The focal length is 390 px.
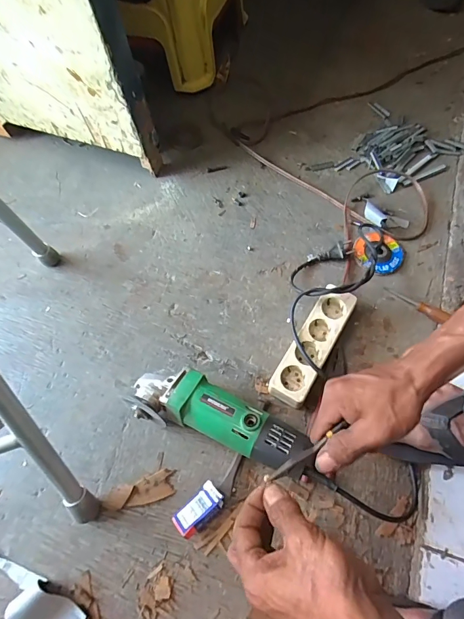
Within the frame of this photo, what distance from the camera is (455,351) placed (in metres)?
0.339

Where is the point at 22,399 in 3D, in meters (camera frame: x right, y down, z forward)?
(-0.306, 0.131, 0.610)

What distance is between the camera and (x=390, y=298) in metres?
0.659

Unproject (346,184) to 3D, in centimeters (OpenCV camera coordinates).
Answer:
(23.6, -25.7, 77.3)

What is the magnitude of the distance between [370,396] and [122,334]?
16.88 inches

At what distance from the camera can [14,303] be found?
0.682m

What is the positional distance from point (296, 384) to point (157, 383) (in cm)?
19.9

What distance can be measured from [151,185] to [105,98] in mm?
178

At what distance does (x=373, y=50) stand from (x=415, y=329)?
1011 millimetres

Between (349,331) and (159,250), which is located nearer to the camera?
(349,331)

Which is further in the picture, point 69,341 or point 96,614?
point 69,341

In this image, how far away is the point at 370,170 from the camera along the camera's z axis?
0.775m

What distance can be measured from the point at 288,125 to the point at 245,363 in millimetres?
559

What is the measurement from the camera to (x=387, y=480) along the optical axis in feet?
1.751

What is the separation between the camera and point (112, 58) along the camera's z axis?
22.49 inches

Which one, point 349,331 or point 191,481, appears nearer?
point 191,481

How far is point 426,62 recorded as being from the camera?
94.5cm

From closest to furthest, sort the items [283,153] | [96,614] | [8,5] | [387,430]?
[387,430] → [96,614] → [8,5] → [283,153]

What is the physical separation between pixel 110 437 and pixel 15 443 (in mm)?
154

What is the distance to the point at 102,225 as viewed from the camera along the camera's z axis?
74.8 centimetres

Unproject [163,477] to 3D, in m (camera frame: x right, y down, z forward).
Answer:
(-0.090, 0.226, 0.548)

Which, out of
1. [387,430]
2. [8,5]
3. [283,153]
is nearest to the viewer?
[387,430]

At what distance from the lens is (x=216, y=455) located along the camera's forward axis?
55.9 cm
